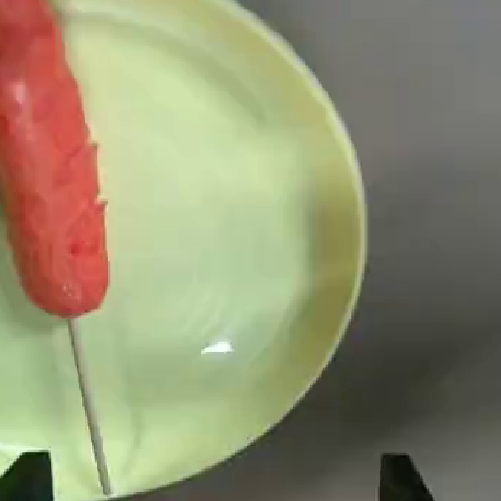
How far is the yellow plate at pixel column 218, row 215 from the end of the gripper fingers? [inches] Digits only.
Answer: 3.0
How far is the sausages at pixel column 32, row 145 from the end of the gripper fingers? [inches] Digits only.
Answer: 3.9
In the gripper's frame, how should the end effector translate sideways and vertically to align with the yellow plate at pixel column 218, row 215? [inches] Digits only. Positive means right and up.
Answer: -0.1, 2.7
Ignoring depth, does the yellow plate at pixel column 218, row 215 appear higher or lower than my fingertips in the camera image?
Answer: higher
